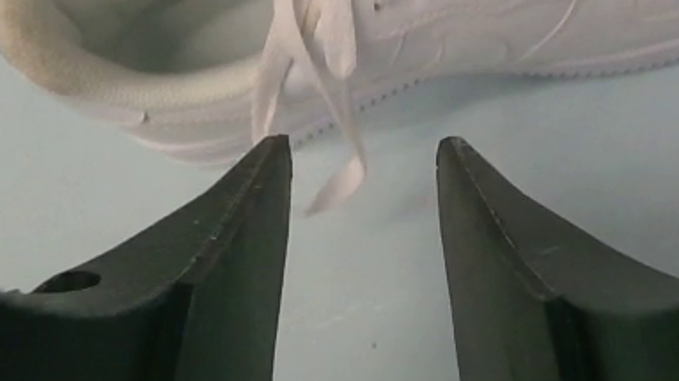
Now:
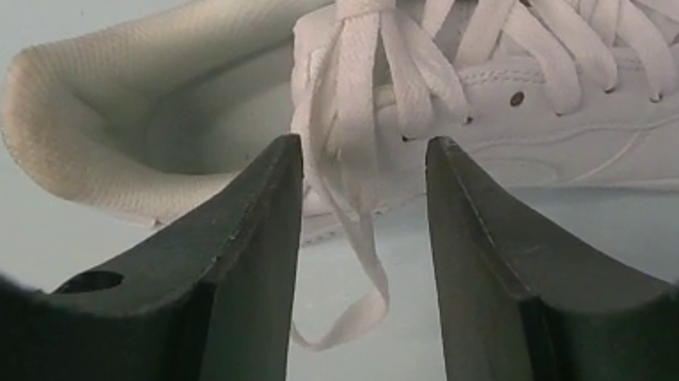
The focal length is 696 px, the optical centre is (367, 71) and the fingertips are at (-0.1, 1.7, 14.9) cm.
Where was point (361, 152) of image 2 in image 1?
[339, 20]
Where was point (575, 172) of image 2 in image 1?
[523, 47]
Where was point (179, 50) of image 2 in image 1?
out of view
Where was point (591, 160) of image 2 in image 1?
[536, 33]
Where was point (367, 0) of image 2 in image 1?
out of view
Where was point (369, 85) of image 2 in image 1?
out of view
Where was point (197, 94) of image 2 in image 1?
[163, 18]
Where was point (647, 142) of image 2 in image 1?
[583, 11]
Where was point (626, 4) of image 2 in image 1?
out of view
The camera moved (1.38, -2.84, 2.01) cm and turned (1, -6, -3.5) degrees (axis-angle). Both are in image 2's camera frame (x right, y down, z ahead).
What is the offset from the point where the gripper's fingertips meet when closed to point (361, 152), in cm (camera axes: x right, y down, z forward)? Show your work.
In image 1: (339, 20)
Lens distortion: small
Corrected for the turn = (339, 20) rotated by (-1, 6, 3.5) degrees = (415, 33)
Shift in y = 33 - 152 = -119 px
Pixels from centre = 33 - 71 = -38 px
Depth = (focal length · move down - pixels from centre · move ahead) / shift = (696 · (-2.84) - (-38) · 2.01) / (-119) = (-1976.64 - (-76.38)) / (-119) = -1900.26 / (-119) = 16.0 cm
Right of the camera = (x - centre x) · depth / focal length = (361 - 367) · 16.0 / 696 = -0.1 cm
Down from the camera = (y - centre y) · depth / focal length = (152 - 71) · 16.0 / 696 = 1.9 cm
From the fingertips = (right, down, depth) - fingertips = (-0.1, 1.9, 16.0) - (-0.1, 1.7, 14.9) = (0.0, 0.2, 1.1) cm
Would the fingertips close on that exact spot? maybe
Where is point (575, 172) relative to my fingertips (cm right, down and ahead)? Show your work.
In image 1: (523, 47)
Lens distortion: small
Corrected for the turn = (523, 47) rotated by (-1, 6, 3.5) degrees = (602, 71)
Shift in y = 71 - 172 = -101 px
Pixels from centre = 71 - 71 = 0 px
Depth = (focal length · move down - pixels from centre · move ahead) / shift = (696 · (-2.84) - 0 · 2.01) / (-101) = (-1976.64 - 0) / (-101) = -1976.64 / (-101) = 19.6 cm
Right of the camera = (x - centre x) · depth / focal length = (575 - 367) · 19.6 / 696 = 5.9 cm
Down from the camera = (y - centre y) · depth / focal length = (172 - 71) · 19.6 / 696 = 2.8 cm
From the fingertips = (right, down, depth) - fingertips = (5.9, 2.8, 19.6) - (-0.1, 1.7, 14.9) = (6.0, 1.1, 4.7) cm
Would the fingertips close on that exact spot? no
